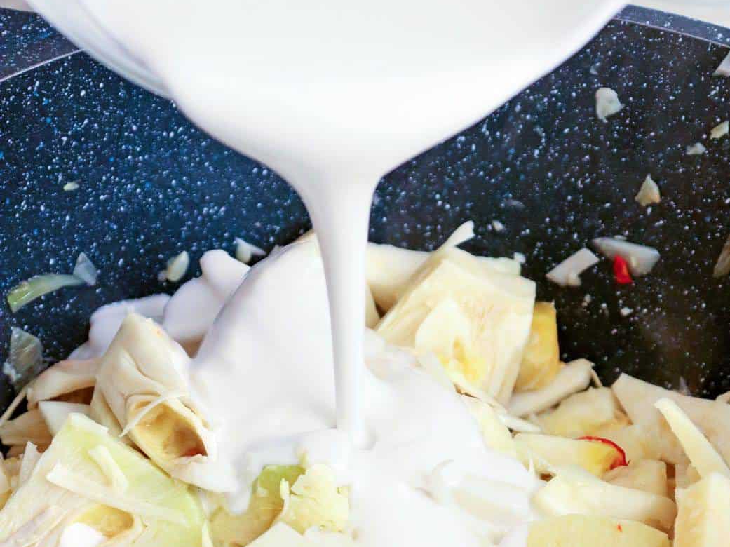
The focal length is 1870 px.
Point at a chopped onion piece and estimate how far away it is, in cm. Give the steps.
Position in the image: (38, 288)
Endpoints: (5, 301), (78, 276)
Size in pixels = √((78 - 5)² + (301 - 276)²) = 77 px
Physical size ≈ 1.8 cm
Depth = focal length × physical size / size in pixels = 1870 × 1.8 / 77 = 43.7 cm
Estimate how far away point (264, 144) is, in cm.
35.5
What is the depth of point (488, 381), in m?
0.455
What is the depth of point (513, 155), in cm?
45.6
